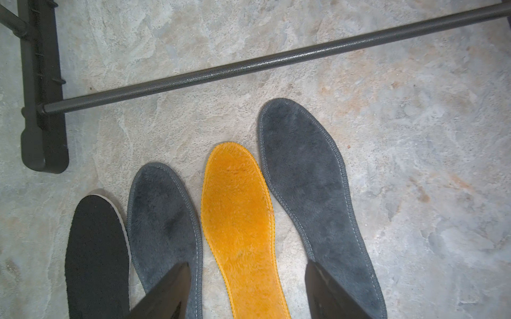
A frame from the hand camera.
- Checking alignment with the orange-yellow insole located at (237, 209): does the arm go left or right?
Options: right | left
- left
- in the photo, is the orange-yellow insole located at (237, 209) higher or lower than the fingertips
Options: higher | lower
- higher
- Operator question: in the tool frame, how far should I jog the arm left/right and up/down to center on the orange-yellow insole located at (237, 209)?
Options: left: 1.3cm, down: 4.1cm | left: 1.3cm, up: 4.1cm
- left: 1.3cm, down: 4.1cm
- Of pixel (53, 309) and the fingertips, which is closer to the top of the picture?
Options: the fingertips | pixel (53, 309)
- the fingertips
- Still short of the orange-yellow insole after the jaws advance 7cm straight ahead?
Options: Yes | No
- Yes
